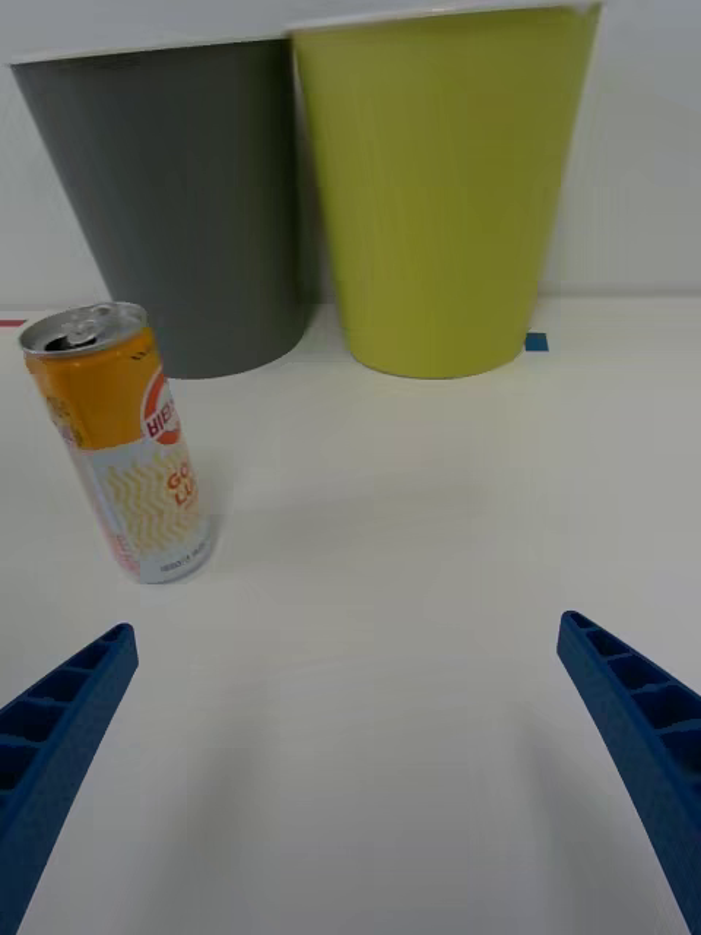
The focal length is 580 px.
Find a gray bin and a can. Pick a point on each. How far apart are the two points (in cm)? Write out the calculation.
Gray bin: at (175, 197), depth ≈ 38.8 cm
Can: at (130, 441), depth ≈ 24.5 cm
Difference in the image plane ≈ 17.6 cm
Depth difference = 38.8 − 24.5 = 14.3 cm
Distance = √(difference in the image plane² + depth difference²) = √(17.6² + 14.3²) = 22.7 cm
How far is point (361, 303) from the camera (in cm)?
44.2
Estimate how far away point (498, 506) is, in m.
0.327
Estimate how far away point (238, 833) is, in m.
0.199
